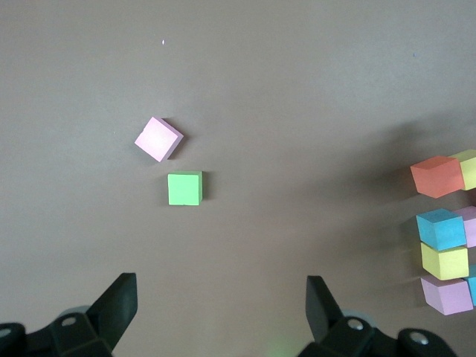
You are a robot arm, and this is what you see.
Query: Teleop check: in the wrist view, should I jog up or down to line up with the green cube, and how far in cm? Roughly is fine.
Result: 1 cm up
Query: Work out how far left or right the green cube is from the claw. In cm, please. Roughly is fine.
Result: 9 cm to the left
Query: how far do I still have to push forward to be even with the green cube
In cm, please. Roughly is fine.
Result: about 40 cm
